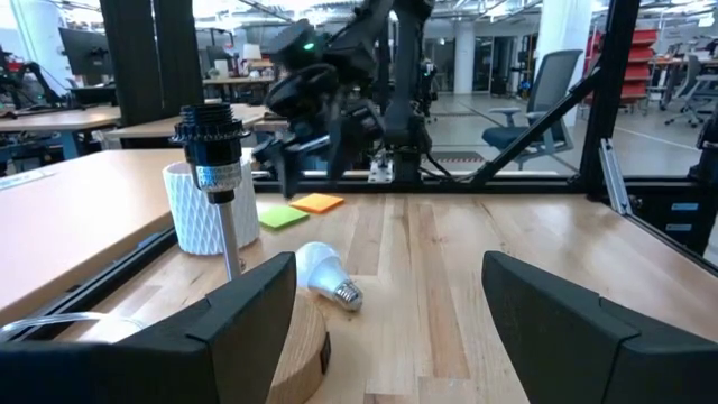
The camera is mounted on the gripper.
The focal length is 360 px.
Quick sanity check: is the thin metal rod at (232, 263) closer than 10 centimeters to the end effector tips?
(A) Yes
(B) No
B
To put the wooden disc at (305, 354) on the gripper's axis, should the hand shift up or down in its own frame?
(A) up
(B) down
B
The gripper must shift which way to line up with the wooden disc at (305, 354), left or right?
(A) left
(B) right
A
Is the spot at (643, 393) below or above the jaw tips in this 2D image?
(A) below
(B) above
A
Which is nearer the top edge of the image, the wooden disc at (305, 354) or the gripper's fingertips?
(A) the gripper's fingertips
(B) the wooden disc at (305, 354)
A
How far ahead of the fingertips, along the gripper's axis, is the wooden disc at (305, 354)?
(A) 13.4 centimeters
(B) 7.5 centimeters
A
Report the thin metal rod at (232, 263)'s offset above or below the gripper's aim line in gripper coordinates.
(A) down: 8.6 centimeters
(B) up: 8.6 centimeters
A
